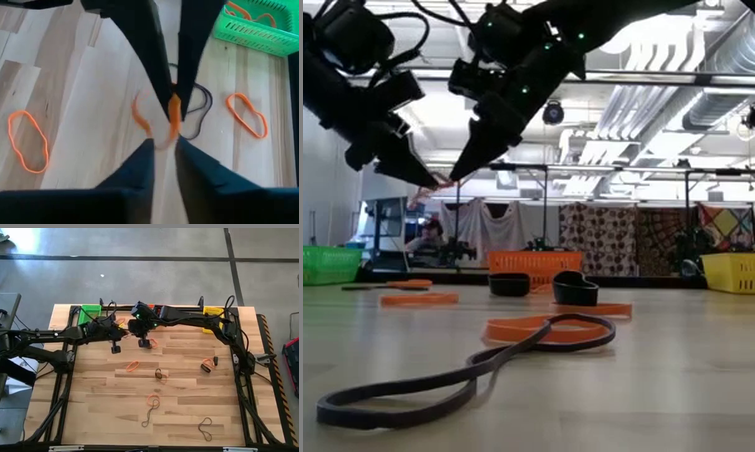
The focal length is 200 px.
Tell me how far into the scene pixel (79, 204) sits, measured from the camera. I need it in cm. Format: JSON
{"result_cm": 3.4}
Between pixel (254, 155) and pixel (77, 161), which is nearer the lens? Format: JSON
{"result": "pixel (77, 161)"}
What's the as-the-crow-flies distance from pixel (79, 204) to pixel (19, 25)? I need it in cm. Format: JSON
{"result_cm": 31.1}
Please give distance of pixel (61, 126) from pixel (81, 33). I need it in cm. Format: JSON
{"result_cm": 13.3}
